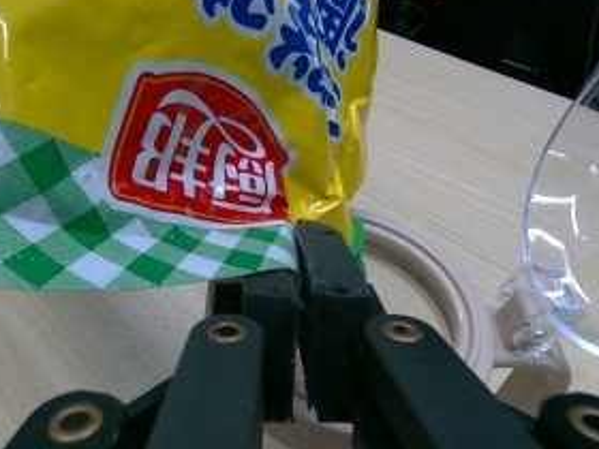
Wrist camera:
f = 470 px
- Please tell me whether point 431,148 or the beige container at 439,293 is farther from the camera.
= point 431,148
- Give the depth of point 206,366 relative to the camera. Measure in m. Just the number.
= 0.061
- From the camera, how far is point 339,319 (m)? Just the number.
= 0.076
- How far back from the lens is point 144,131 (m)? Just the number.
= 0.083
